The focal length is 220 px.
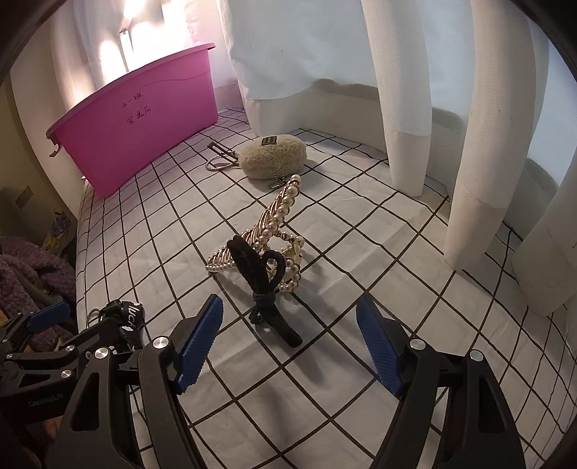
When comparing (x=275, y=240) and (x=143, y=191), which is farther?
(x=143, y=191)

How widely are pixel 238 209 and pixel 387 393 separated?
0.207 metres

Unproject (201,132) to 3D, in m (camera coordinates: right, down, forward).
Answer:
(-0.184, -0.235, 0.389)

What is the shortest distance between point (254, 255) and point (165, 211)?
0.590ft

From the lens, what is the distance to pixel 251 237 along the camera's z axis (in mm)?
141

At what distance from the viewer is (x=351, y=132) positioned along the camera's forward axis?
281 millimetres

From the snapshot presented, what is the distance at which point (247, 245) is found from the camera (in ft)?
0.427

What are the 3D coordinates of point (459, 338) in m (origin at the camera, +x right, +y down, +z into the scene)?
(0.123, 0.067, 0.117)

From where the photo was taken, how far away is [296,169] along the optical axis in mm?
234

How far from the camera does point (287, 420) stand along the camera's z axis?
0.104 metres

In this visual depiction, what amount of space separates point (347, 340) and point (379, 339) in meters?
0.055

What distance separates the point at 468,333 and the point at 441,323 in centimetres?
2.8

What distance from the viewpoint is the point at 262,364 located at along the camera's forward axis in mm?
129

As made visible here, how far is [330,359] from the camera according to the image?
12.7 centimetres

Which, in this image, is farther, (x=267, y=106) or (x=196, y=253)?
(x=267, y=106)

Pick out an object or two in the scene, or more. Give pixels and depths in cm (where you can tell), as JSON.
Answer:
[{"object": "black hair tie", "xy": [267, 285]}, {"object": "checked bedsheet", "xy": [361, 252], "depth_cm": 17.2}]

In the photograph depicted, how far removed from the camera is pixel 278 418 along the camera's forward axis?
10.6cm
